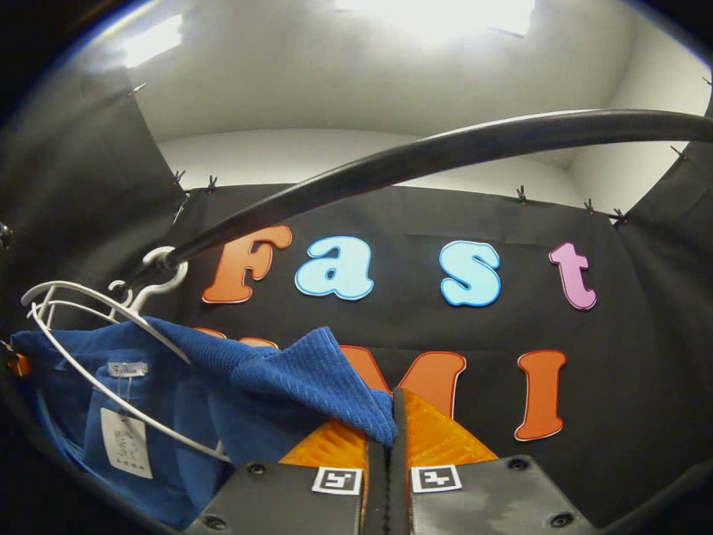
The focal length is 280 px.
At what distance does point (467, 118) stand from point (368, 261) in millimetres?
1431

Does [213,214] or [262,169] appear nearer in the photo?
[213,214]

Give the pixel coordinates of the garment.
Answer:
[277, 376]

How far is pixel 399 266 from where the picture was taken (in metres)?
0.830

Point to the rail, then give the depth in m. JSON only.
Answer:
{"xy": [434, 153], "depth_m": 0.115}

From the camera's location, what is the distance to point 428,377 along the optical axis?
63.4cm

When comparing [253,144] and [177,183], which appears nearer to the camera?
[177,183]

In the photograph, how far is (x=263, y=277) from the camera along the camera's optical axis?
0.859 metres

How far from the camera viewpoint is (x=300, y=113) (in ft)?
5.622

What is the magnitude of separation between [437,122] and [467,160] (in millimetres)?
1864

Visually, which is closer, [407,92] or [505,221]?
[505,221]

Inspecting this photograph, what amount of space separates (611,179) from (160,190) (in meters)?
2.444

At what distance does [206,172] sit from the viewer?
158.6 cm

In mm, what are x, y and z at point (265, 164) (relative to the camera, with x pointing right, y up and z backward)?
(-582, 723, -1567)

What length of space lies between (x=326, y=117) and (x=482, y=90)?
1.085 m

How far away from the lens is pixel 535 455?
45.6 cm

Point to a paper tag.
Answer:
[127, 441]

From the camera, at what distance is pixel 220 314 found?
796 mm

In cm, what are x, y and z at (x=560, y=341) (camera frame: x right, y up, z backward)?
(59.8, -25.1, -63.2)

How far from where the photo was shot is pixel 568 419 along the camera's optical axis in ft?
1.618
